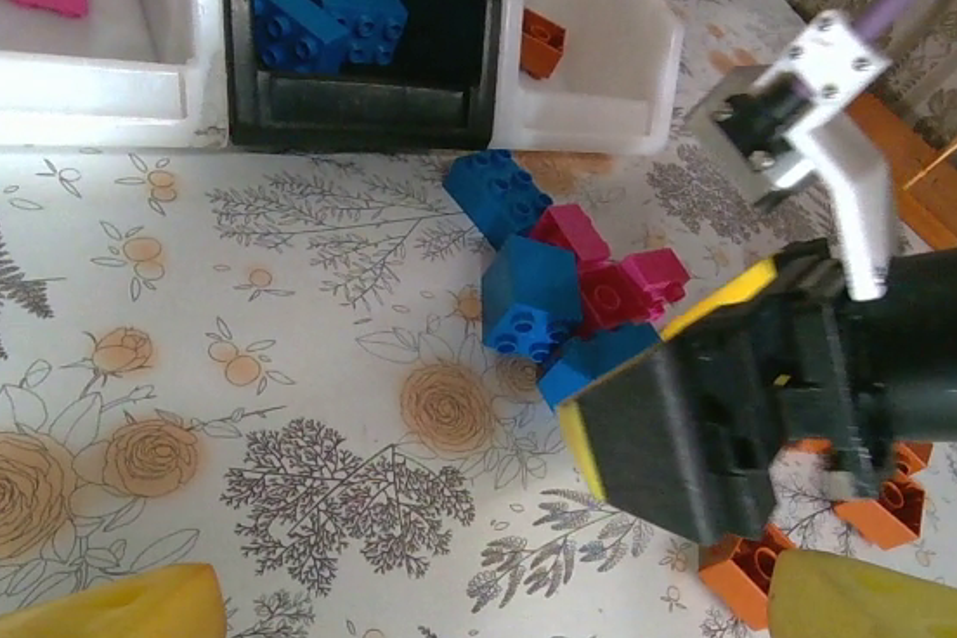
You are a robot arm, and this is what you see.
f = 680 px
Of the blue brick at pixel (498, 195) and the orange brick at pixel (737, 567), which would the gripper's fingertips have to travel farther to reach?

The blue brick.

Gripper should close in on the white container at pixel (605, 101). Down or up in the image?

Up.

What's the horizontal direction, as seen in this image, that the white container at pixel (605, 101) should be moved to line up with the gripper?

Left.

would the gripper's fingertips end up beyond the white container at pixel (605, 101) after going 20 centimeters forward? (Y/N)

N.

